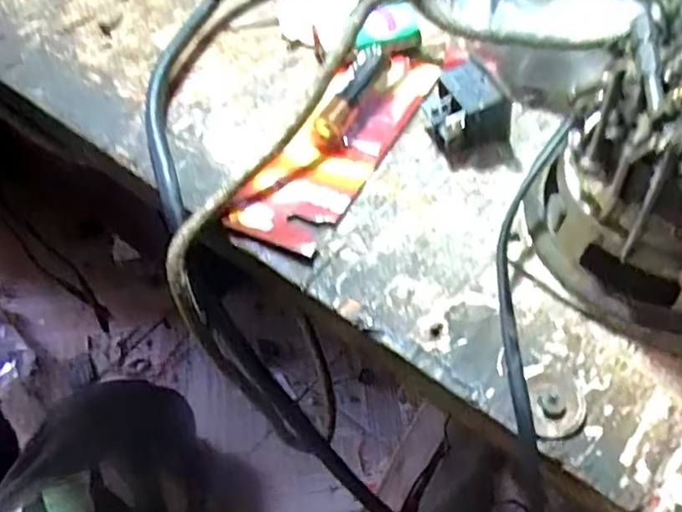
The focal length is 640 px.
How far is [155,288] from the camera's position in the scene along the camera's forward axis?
4.176 ft

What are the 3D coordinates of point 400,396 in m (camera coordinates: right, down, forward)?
(0.099, 0.232, 1.048)

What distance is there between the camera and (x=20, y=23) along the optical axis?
0.332m

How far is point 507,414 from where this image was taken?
20.0 centimetres

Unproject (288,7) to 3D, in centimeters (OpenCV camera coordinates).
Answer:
(-2.6, -12.5, 32.9)

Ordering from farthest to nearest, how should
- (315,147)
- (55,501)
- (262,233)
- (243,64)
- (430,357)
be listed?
(55,501), (243,64), (315,147), (262,233), (430,357)

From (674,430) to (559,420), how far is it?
0.035m

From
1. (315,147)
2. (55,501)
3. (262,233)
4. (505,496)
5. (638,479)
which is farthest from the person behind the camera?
(505,496)

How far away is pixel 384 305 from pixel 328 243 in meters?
0.035

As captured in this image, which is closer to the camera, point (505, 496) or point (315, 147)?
point (315, 147)

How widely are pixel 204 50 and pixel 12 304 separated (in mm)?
1093

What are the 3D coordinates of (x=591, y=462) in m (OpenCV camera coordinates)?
(0.076, 0.062, 0.188)

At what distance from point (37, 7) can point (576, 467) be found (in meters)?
0.336

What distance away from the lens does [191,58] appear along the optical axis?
310mm

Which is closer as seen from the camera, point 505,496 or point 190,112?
point 190,112

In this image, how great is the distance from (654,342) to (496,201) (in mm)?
79

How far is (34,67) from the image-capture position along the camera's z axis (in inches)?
12.29

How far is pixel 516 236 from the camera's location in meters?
0.237

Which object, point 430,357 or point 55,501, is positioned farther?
point 55,501

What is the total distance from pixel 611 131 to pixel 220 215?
0.467 ft

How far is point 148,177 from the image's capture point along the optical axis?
272 mm

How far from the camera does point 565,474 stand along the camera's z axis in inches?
7.50

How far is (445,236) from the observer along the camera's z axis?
24.4 cm
